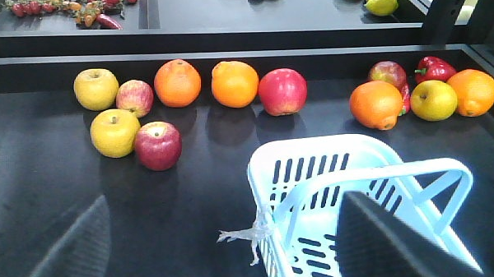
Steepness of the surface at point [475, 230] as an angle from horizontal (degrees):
0°
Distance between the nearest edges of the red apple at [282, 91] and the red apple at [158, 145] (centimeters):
19.3 cm
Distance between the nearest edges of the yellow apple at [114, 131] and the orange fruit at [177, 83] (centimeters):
9.5 cm
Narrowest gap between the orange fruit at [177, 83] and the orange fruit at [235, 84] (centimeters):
2.2 cm
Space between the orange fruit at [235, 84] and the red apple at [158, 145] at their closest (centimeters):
14.5 cm
